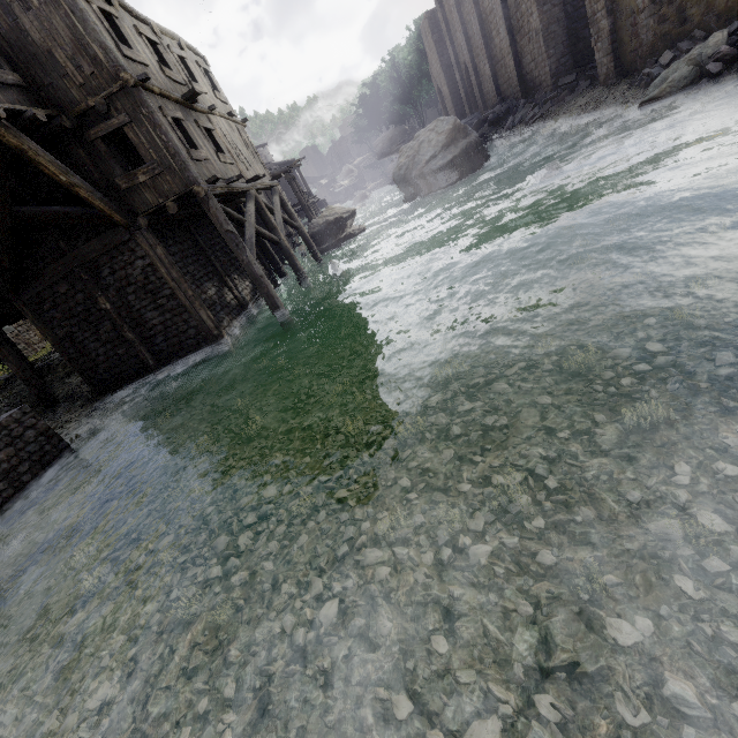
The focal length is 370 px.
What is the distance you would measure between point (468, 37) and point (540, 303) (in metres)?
37.2

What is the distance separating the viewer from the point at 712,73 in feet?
36.6

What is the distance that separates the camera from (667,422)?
3582 mm

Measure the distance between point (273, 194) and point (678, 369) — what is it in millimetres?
18396

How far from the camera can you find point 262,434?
6.82 metres

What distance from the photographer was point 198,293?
1220 cm

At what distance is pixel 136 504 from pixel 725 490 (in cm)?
785

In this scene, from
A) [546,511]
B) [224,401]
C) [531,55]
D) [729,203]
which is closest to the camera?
[546,511]

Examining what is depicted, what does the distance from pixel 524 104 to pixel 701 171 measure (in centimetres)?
2185

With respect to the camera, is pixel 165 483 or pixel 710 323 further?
pixel 165 483

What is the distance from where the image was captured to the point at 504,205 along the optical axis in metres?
13.0

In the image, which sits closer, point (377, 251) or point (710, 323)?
point (710, 323)

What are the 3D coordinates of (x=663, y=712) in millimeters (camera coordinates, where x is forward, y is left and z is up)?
(2098, -1675, -1950)

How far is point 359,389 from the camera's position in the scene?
22.2ft

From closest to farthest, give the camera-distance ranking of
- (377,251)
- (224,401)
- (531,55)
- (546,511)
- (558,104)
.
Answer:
(546,511)
(224,401)
(377,251)
(558,104)
(531,55)

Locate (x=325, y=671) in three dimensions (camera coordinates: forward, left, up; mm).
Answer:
(3018, 354, -2475)

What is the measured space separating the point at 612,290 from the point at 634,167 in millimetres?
6660

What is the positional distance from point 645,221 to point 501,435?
614 centimetres

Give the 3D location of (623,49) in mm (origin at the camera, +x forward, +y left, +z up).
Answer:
(16672, -11488, 14458)

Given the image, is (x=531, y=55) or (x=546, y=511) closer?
(x=546, y=511)

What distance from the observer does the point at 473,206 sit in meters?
15.3

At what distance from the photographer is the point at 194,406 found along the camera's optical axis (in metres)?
9.40

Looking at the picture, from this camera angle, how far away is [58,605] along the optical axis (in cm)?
501
